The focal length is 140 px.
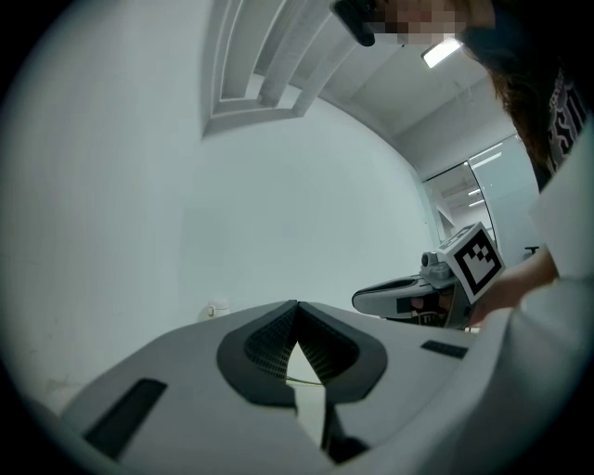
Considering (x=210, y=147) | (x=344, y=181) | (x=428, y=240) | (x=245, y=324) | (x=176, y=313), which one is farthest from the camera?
(x=428, y=240)

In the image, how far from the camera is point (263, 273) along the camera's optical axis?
457mm

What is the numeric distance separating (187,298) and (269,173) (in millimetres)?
551

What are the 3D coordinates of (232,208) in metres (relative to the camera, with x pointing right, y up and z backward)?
(-0.230, 0.098, -0.461)

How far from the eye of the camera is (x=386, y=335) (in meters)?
0.058

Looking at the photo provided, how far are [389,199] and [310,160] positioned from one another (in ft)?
2.516

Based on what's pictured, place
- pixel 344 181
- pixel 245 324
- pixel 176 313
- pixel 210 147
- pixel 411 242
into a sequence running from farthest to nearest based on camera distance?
pixel 411 242 > pixel 344 181 > pixel 210 147 > pixel 176 313 > pixel 245 324

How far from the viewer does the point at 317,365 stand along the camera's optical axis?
8.0 centimetres

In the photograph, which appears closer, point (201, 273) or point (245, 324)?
point (245, 324)

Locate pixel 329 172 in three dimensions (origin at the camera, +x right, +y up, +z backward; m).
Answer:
(0.181, 0.364, -0.745)

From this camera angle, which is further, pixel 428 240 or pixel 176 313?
pixel 428 240

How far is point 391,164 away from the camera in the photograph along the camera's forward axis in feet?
4.301

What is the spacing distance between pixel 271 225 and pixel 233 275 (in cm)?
21.7

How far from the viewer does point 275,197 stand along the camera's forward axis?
0.548 m

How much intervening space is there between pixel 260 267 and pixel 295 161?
524 millimetres

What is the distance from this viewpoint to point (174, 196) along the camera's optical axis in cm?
34.7

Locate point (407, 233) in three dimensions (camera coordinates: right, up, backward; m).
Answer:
(0.977, 0.024, -1.061)

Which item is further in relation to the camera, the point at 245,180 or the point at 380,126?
the point at 380,126

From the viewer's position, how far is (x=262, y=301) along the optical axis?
16.96 inches

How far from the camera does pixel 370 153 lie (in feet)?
3.650

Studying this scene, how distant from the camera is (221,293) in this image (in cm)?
38.3

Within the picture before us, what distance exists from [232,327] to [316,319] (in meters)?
0.051

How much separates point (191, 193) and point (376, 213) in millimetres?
1001
